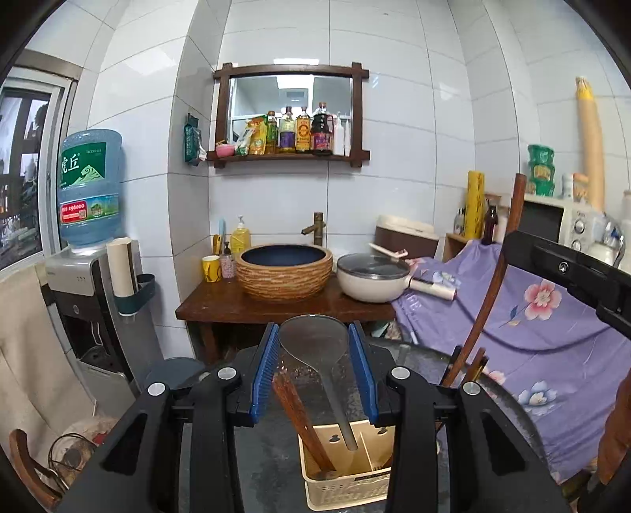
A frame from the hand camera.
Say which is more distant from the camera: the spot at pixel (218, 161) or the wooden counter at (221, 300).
spot at pixel (218, 161)

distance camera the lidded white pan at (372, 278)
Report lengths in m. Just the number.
0.793

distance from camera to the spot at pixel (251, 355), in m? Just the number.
0.095

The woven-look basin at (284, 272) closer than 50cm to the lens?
no

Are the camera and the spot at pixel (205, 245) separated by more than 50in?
no

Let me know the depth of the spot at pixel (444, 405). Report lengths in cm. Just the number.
6.2

